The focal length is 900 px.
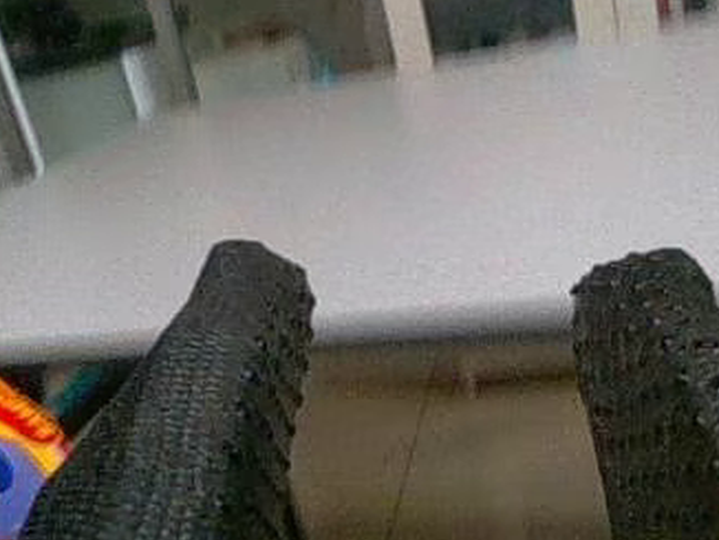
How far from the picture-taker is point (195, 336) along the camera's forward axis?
0.079m

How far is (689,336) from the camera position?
7.8 centimetres

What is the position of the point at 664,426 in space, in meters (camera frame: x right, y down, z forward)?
(0.026, 0.013, 0.077)

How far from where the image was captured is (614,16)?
3.984ft

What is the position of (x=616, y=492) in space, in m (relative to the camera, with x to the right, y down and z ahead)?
(0.026, 0.023, 0.092)

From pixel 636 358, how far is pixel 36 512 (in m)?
0.055

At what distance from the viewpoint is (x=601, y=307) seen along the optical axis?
0.099 meters

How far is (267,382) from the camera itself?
79 millimetres

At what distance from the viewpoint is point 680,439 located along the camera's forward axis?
0.073 meters

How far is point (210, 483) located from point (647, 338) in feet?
0.139

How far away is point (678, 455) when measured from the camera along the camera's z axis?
73mm

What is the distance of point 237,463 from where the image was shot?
66mm

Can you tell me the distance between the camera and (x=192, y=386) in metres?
0.071

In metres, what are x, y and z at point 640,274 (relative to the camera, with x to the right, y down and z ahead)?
(0.029, 0.000, 0.091)
